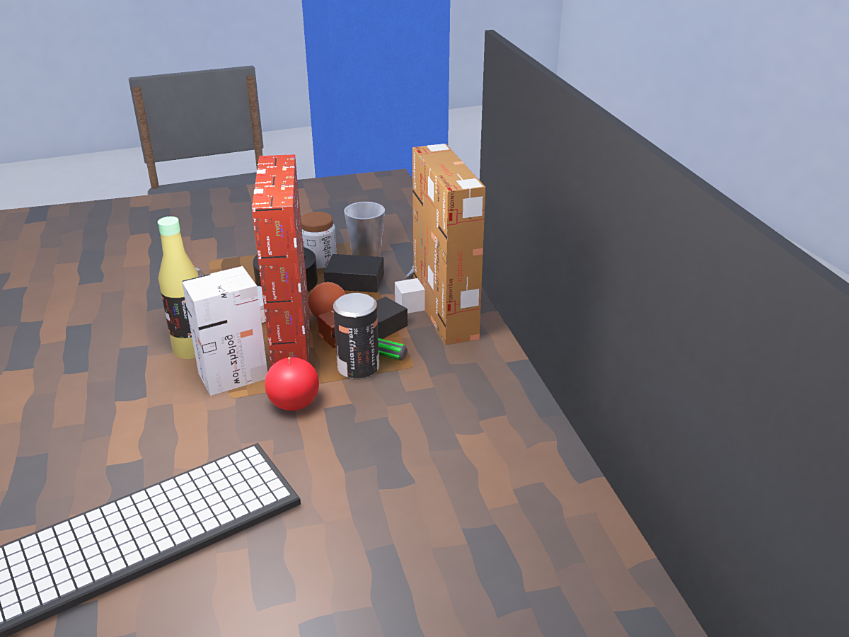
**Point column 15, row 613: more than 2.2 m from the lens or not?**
nope

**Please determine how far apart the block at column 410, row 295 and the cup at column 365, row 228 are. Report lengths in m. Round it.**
Somewhere around 0.2 m.

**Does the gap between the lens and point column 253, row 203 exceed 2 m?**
nope

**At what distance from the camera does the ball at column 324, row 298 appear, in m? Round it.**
About 1.4 m from the camera.

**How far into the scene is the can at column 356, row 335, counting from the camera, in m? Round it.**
Roughly 1.2 m from the viewpoint.

